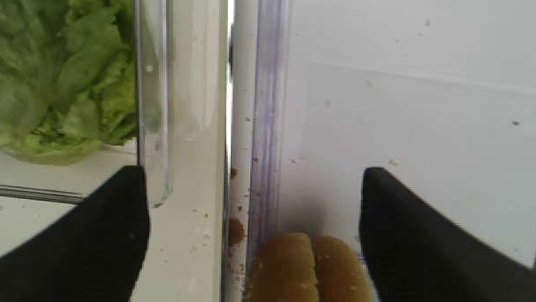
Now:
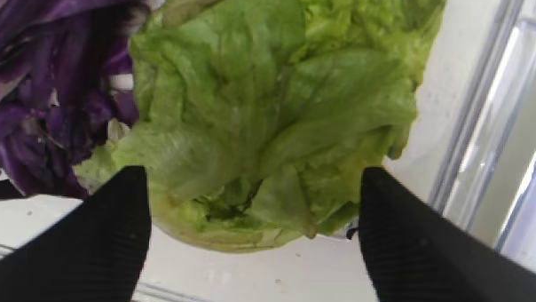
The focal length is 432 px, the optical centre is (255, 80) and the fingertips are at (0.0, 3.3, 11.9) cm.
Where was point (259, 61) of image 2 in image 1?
[30, 21]
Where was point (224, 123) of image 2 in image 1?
[21, 67]
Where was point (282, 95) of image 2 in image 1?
[64, 45]
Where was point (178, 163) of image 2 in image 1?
[11, 105]
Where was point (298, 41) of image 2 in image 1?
[61, 7]
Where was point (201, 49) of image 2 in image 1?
out of view
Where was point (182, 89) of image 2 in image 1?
out of view
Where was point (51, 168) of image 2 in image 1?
out of view
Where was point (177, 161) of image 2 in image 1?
[9, 103]
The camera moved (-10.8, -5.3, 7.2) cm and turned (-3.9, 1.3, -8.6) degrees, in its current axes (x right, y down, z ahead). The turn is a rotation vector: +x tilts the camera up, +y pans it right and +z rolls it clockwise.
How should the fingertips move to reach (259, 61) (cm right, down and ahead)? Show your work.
Same point in image 1: (30, 21)
Lens distortion: small
With the camera's turn undone = (30, 21) rotated by (3.9, -1.3, 8.6) degrees = (28, -45)
Parallax in x = 28 − 259 = -231 px
Pixels from centre = 28 − 255 = -227 px
Depth = (focal length × move right − pixels from centre × move ahead) / parallax = (432 × (-10.8) − (-227) × 7.2) / (-231) = (-4665.6 − (-1634.4)) / (-231) = -3031.2 / (-231) = 13.1 cm
Right of the camera = (x − centre x) × depth / focal length = (259 − 255) × 13.1 / 432 = 0.1 cm
Down from the camera = (y − centre y) × depth / focal length = (61 − 80) × 13.1 / 432 = -0.6 cm
Offset = (right, down, depth) − fingertips = (0.1, -0.6, 13.1) − (0.0, 3.3, 11.9) = (0.1, -3.9, 1.2) cm
Between the fingers? no
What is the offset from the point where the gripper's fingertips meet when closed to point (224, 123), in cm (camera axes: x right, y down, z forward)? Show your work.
Same point in image 1: (21, 67)
Lens distortion: small
With the camera's turn undone = (21, 67) rotated by (3.9, -1.3, 8.6) degrees = (13, 1)
Parallax in x = 13 − 224 = -211 px
Pixels from centre = 13 − 255 = -242 px
Depth = (focal length × move right − pixels from centre × move ahead) / parallax = (432 × (-10.8) − (-242) × 7.2) / (-211) = (-4665.6 − (-1742.4)) / (-211) = -2923.2 / (-211) = 13.9 cm
Right of the camera = (x − centre x) × depth / focal length = (224 − 255) × 13.9 / 432 = -1.0 cm
Down from the camera = (y − centre y) × depth / focal length = (123 − 80) × 13.9 / 432 = 1.4 cm
Offset = (right, down, depth) − fingertips = (-1.0, 1.4, 13.9) − (0.0, 3.3, 11.9) = (-1.0, -1.9, 2.0) cm
Between the fingers? no
